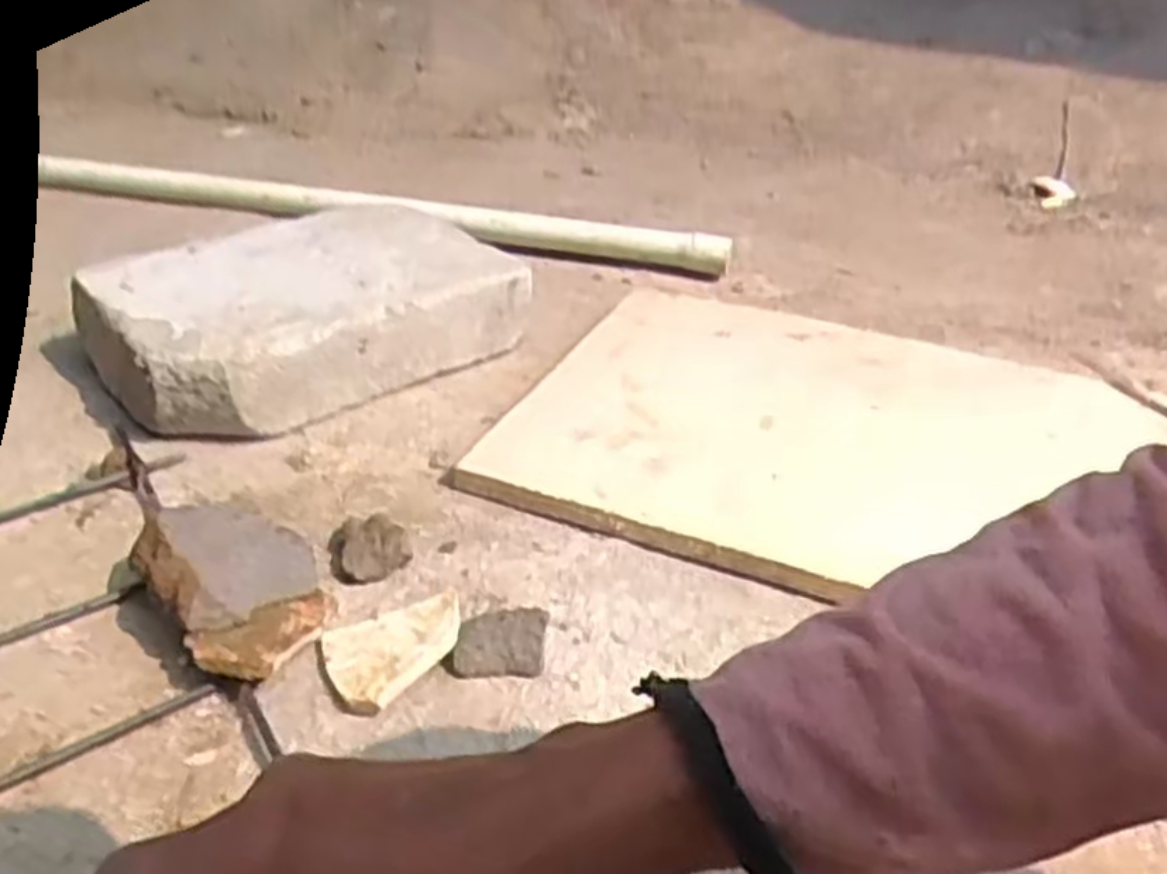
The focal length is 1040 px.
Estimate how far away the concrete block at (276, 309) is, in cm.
82.9
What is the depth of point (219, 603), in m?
0.546
